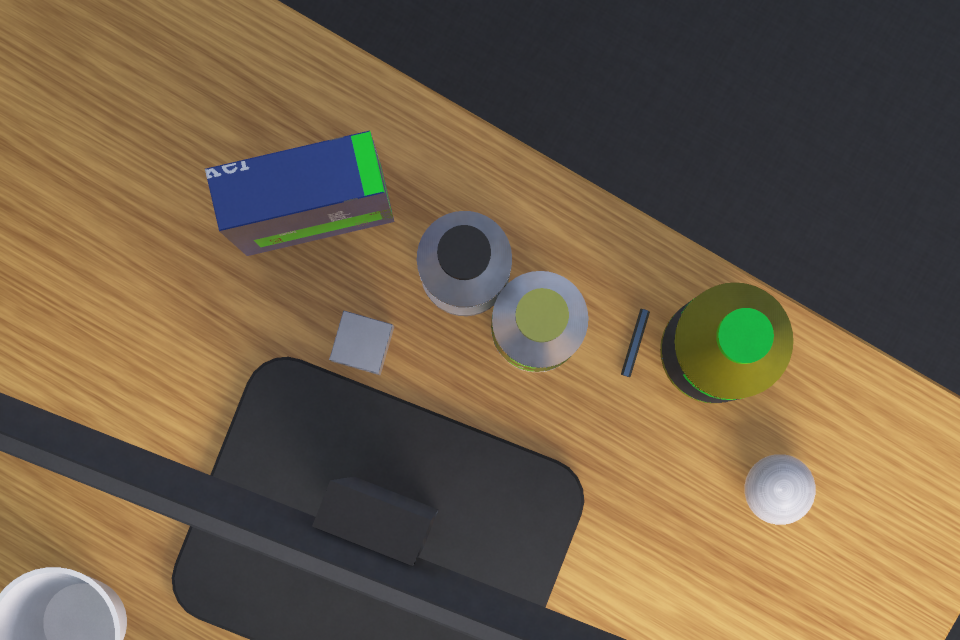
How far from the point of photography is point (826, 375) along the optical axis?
160.4 centimetres

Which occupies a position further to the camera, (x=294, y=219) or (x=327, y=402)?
(x=327, y=402)

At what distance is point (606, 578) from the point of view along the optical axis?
1.597 metres

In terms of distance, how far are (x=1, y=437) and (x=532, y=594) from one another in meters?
0.537

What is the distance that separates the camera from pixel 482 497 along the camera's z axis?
159.0 centimetres

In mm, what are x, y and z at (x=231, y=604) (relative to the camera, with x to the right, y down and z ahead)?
(-151, 173, 1586)

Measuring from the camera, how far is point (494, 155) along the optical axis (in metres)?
1.611

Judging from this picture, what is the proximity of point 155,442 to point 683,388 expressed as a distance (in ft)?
1.067

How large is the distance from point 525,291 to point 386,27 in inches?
31.43

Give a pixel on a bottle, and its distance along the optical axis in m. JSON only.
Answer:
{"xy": [727, 344], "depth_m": 1.411}

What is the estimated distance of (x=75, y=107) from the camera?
1612 mm

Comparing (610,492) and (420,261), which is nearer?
(420,261)

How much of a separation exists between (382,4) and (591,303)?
0.706 meters

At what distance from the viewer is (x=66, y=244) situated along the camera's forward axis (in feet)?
5.273

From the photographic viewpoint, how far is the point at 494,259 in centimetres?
147.6

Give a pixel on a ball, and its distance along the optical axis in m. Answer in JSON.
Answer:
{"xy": [780, 489], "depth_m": 1.558}

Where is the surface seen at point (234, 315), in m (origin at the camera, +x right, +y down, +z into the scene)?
(-0.151, -0.003, 1.605)

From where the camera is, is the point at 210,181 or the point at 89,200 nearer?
the point at 210,181

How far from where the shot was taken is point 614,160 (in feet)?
7.339
